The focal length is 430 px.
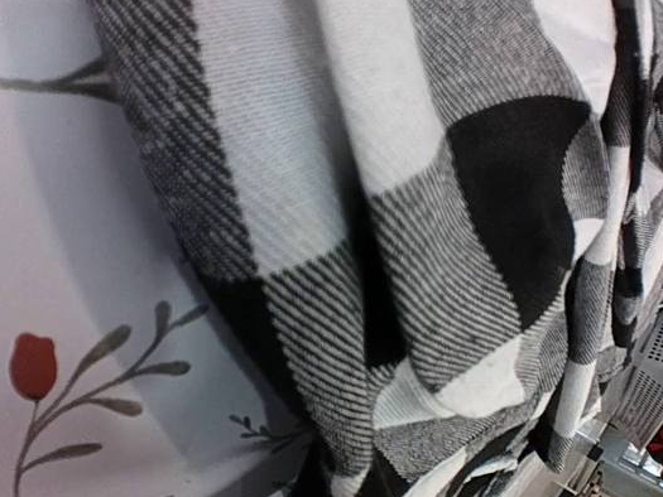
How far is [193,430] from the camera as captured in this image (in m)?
0.071

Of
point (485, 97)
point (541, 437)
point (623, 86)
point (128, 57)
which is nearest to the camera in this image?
point (128, 57)

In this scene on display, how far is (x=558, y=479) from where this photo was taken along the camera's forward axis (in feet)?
1.485

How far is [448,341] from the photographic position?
0.062 metres

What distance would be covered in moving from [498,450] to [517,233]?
107 millimetres

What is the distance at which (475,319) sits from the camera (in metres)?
0.064

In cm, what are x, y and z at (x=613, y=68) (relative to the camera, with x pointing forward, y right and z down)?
(8.5, 7.1, -4.5)

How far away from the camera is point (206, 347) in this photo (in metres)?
0.068

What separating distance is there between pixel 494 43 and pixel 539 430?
0.154m

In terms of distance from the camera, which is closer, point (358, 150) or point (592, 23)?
point (358, 150)

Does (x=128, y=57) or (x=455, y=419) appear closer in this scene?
(x=128, y=57)

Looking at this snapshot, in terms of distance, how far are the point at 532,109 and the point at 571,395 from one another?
0.117 meters

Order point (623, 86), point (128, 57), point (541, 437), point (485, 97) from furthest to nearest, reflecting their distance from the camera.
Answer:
point (541, 437) → point (623, 86) → point (485, 97) → point (128, 57)

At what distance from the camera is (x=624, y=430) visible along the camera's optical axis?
2.443 feet

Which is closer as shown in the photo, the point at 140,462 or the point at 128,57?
the point at 128,57

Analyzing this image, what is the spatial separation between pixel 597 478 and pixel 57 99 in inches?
140.55

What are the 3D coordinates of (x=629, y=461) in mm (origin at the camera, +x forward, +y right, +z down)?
(2693, 2462, 1801)

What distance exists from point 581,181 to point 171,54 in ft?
0.297

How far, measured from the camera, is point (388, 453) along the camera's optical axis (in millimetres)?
95

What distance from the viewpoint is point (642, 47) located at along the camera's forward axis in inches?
3.08

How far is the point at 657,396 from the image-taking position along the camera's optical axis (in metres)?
0.606

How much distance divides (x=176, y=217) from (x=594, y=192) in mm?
97

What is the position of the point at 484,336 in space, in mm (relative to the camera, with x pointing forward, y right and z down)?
(66, 25, 14)
